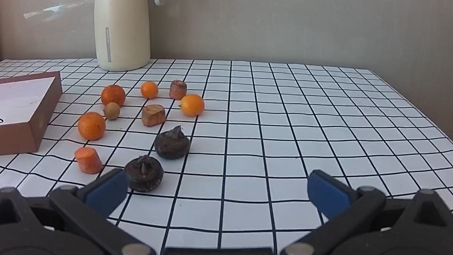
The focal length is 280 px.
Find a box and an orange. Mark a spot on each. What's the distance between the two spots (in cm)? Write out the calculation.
Box: at (40, 113), depth ≈ 34.5 cm
Orange: at (91, 125), depth ≈ 34.3 cm
Gap in the image plane ≈ 9.1 cm
Depth gap = 34.5 - 34.3 = 0.2 cm
Total distance = √(gap in the image plane² + depth gap²) = √(9.1² + 0.2²) = 9.1 cm
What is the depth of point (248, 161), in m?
0.327
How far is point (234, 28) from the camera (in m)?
0.688
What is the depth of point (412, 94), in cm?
72.1
